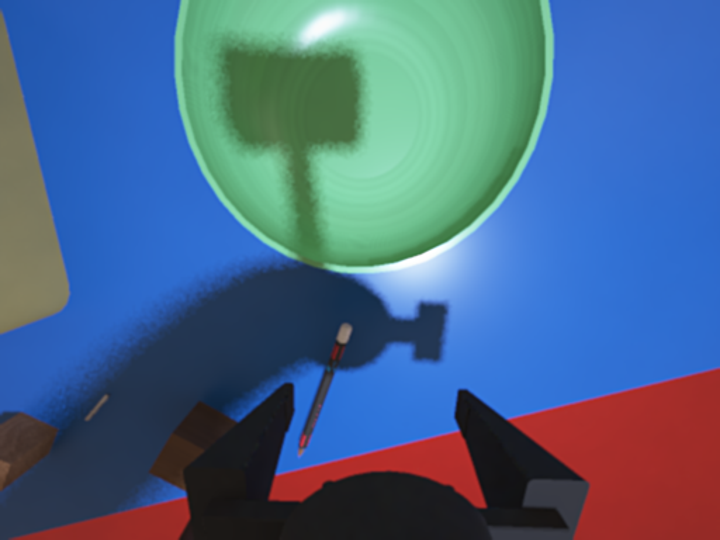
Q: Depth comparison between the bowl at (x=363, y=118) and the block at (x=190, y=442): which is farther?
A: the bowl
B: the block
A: B: the block
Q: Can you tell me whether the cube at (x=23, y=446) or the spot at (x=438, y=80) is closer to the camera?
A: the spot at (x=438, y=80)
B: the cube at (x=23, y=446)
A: A: the spot at (x=438, y=80)
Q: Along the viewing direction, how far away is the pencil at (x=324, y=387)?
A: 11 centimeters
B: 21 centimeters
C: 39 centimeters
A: B: 21 centimeters
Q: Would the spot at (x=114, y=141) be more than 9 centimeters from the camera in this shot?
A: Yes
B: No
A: A: Yes
